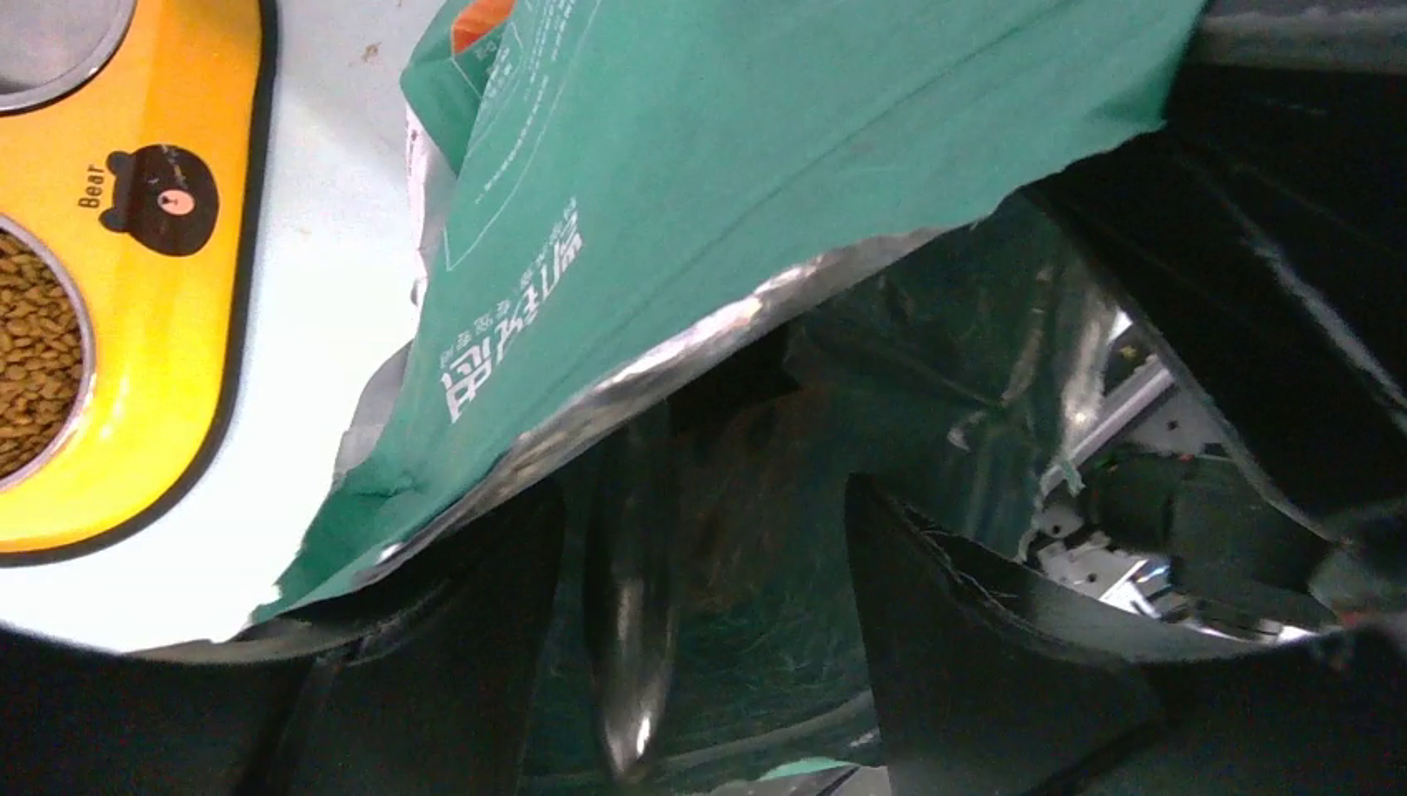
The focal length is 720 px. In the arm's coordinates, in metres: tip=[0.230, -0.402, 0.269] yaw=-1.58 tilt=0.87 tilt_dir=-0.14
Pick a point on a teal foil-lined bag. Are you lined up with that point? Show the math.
Teal foil-lined bag: pixel (705, 141)
Spot straight below the gripper: (636, 426)
Error right in the picture: about -0.007 m, after correcting for the viewing angle (in raw pixels, the point is right of the landing spot)
Error up in the picture: about 0.052 m
Picture right, in the arm's axes = (cos(yaw), sin(yaw)) = (cos(-1.58), sin(-1.58)) = (-0.009, -1.000)
Picture up, in the arm's axes = (-sin(yaw), cos(yaw)) = (1.000, -0.009)
Move = error right * picture right + error up * picture up = -0.007 * (-0.009, -1.000) + 0.052 * (1.000, -0.009) = (0.052, 0.007) m
Target = tip + move = (0.230, -0.402) + (0.052, 0.007) = (0.282, -0.395) m
Distance to move = sqrt(0.052^2 + 0.007^2) = 0.052 m
Lined up (within 0.02 m)? 0.052 >= 0.02, so no
